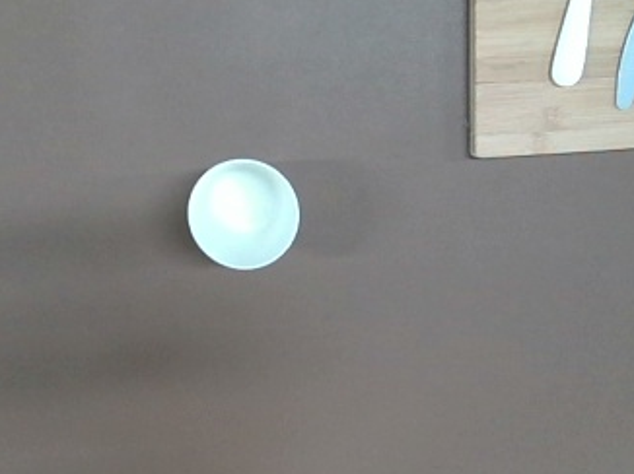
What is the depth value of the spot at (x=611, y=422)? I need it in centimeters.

Roughly 65.1 centimeters from the viewpoint.

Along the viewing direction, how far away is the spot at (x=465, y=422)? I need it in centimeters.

Its depth is about 64.2 centimeters.

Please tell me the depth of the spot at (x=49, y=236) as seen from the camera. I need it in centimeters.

I'd say 58.9 centimeters.

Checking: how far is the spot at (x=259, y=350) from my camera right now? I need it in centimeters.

Approximately 61.8 centimeters.

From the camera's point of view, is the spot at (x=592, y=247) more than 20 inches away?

yes

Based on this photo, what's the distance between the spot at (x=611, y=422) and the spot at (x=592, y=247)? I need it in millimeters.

Around 155 millimeters, point to point.

